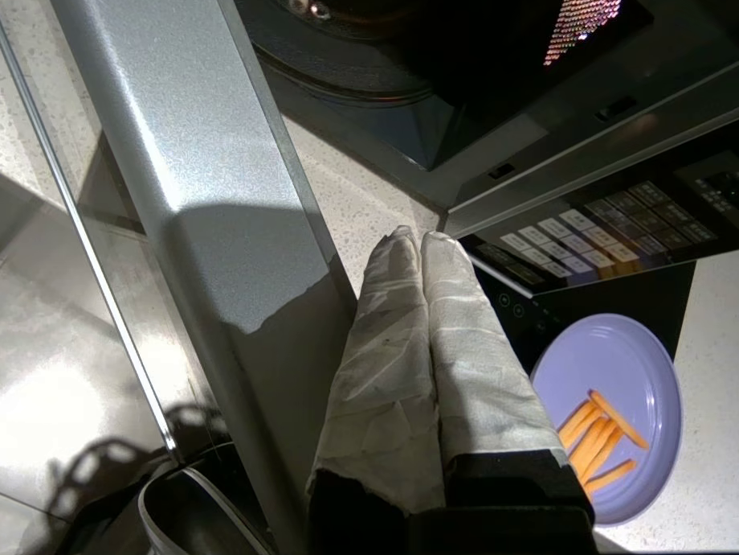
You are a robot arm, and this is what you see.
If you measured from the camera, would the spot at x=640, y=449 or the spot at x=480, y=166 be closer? Of the spot at x=640, y=449 and the spot at x=480, y=166, the one in front from the camera's view is the spot at x=480, y=166.
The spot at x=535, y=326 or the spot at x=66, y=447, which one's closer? Looking at the spot at x=66, y=447 and the spot at x=535, y=326, what sits nearer the lens is the spot at x=535, y=326.
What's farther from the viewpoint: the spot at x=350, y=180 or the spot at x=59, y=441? Between the spot at x=350, y=180 and the spot at x=59, y=441, the more distant from the lens is the spot at x=59, y=441.
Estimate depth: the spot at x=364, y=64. The photo places the spot at x=364, y=64 at a depth of 0.400 m.
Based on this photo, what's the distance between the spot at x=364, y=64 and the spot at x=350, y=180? Measured in 3D, the distance from the spot at x=364, y=64 to the spot at x=350, y=180 is 0.092 m.
